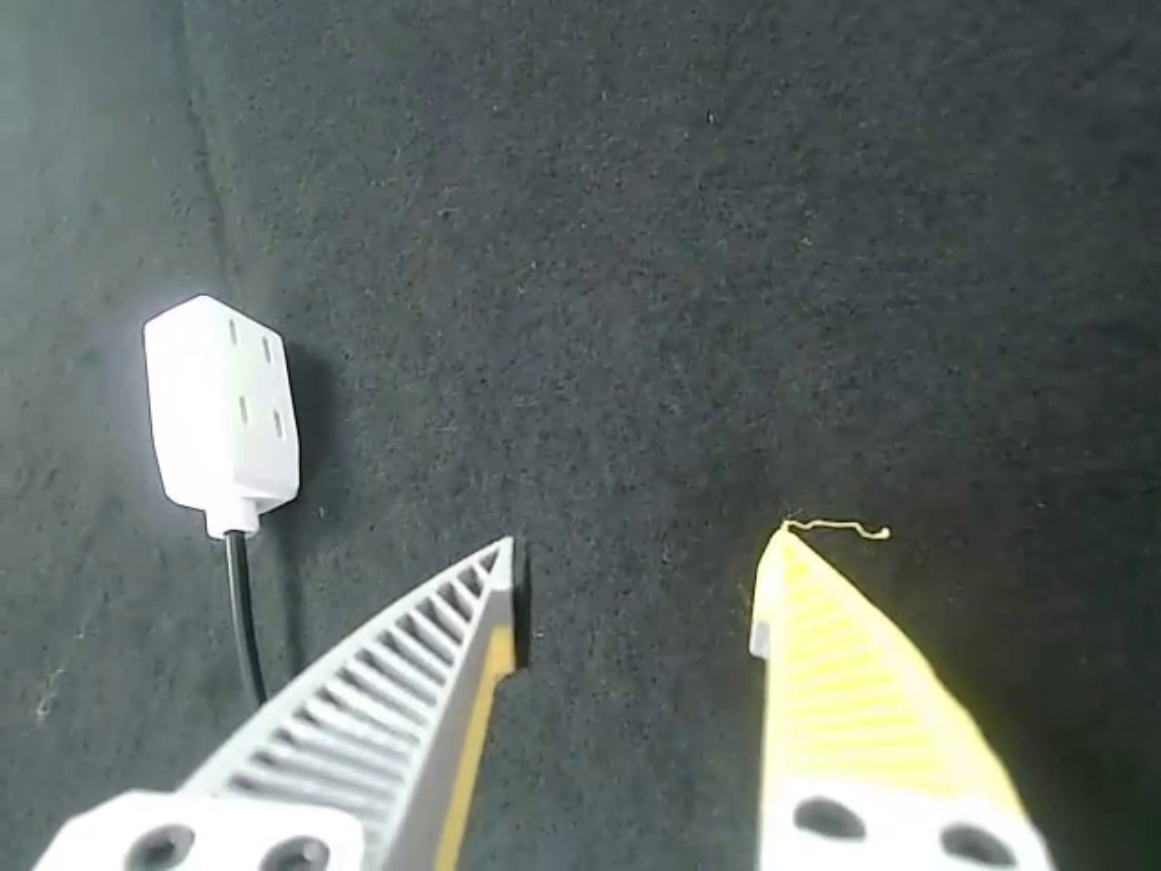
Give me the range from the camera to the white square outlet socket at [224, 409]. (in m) Looking through the camera, the white square outlet socket at [224, 409] is about 0.194 metres away.
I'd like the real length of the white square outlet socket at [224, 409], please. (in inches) The longest measurement of the white square outlet socket at [224, 409] is around 2.3 inches.
